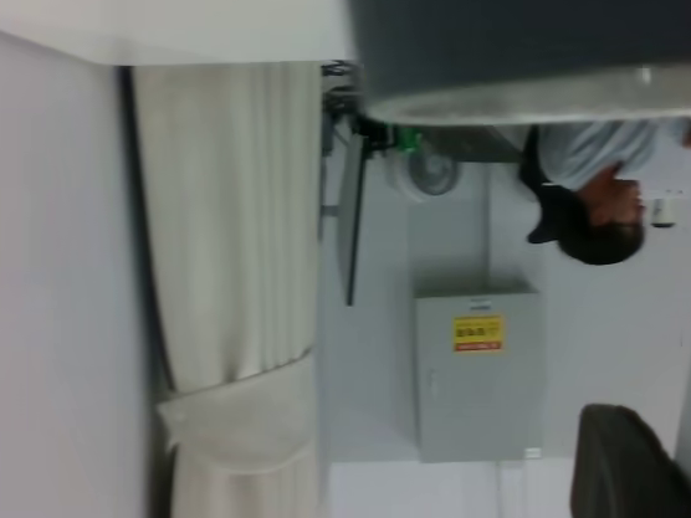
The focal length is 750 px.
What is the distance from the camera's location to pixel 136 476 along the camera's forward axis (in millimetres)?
762

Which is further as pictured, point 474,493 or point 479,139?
point 474,493

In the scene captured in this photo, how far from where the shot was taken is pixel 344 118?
199.8 cm

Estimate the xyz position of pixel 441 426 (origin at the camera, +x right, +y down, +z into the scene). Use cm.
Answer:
(40.5, 70.6, 317.9)

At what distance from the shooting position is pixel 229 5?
43.9cm

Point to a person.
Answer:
(600, 186)

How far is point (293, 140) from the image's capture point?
770 mm

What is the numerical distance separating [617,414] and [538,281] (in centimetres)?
304.1

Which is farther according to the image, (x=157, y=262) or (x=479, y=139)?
(x=479, y=139)

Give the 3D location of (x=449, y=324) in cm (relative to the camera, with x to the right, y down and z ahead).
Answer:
(42.4, 26.9, 307.9)

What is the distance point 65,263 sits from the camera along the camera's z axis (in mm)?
600

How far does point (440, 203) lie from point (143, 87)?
238.9cm

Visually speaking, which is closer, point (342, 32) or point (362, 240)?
point (342, 32)

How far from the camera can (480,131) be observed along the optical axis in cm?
166.5

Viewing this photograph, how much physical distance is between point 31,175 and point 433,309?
8.544 ft

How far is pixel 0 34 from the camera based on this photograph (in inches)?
19.72

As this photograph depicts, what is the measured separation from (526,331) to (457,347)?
0.933 ft

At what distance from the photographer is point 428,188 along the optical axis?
9.226 ft
